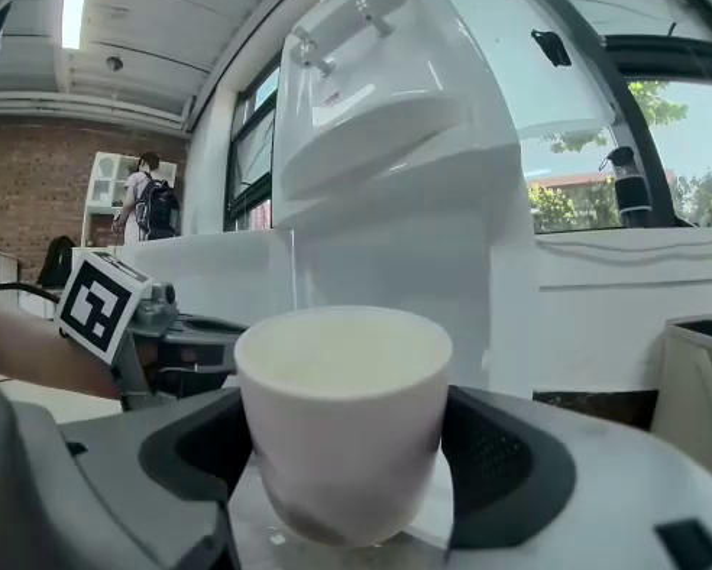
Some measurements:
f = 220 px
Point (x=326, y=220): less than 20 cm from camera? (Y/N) N.
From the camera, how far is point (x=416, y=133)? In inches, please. 6.1 in.
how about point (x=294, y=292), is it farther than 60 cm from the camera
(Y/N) N.
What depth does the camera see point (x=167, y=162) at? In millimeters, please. The camera is 2214 mm from point (x=167, y=162).
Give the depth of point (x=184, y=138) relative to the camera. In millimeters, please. 2517 mm from the camera.
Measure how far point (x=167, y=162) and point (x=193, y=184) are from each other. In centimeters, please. Roughly 88.4 cm.
